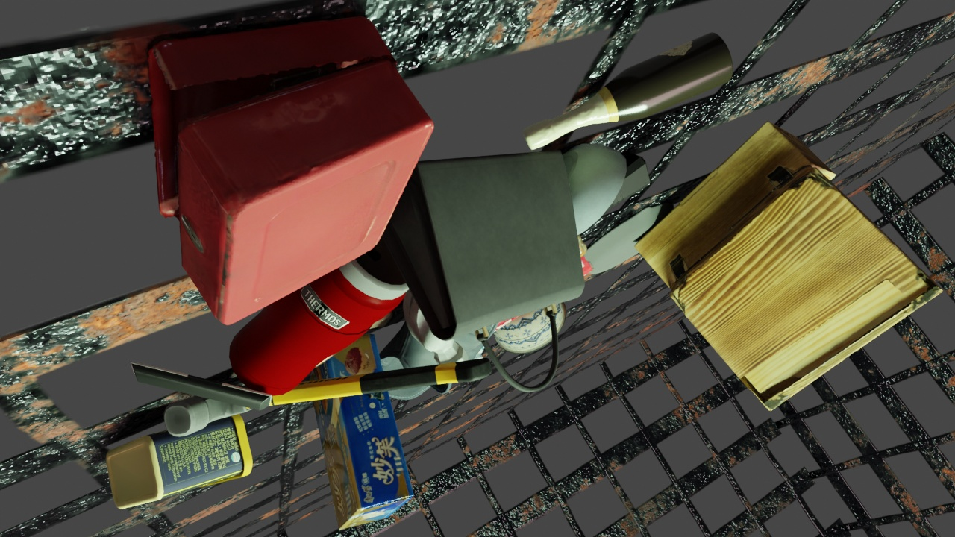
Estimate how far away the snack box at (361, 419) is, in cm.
85.8
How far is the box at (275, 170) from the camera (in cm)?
39.4
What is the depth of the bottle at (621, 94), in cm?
59.7
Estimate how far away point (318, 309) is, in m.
0.57
